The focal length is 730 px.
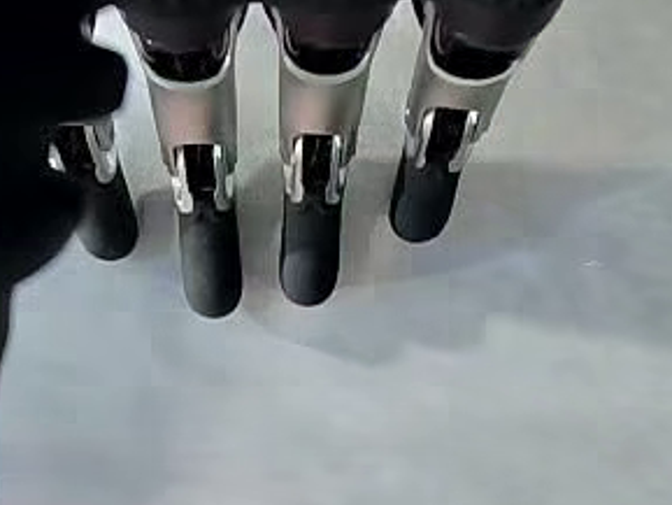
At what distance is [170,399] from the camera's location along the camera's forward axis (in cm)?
21.7

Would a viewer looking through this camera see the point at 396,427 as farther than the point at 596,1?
Yes

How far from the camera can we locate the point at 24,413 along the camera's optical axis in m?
0.22

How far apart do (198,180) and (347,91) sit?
37 mm

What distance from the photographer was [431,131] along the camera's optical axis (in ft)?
0.50

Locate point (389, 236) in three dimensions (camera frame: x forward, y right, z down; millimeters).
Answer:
(193, 13, -4)

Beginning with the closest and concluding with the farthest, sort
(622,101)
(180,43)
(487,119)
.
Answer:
(180,43), (487,119), (622,101)

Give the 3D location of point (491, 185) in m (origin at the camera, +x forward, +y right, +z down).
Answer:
(0.188, 0.037, -0.015)

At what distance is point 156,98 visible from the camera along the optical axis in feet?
0.46

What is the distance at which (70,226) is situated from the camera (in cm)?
6.6

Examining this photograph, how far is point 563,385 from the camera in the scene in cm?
21.8

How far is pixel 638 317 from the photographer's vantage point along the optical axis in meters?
0.21

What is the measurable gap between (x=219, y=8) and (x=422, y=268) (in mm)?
124

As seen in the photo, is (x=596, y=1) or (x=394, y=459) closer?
(x=596, y=1)

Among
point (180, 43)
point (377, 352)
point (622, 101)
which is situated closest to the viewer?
point (180, 43)

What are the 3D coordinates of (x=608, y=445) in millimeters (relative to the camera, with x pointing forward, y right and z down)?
(230, 83, 60)

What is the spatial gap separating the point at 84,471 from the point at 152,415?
1.42 inches

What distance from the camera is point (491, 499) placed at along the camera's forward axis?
0.24 m

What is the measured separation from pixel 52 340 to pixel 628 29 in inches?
6.40

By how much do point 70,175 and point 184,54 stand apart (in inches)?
1.63

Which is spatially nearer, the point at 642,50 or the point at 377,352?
the point at 642,50

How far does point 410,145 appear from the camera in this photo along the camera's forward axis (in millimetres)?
160

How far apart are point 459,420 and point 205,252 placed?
0.10 m
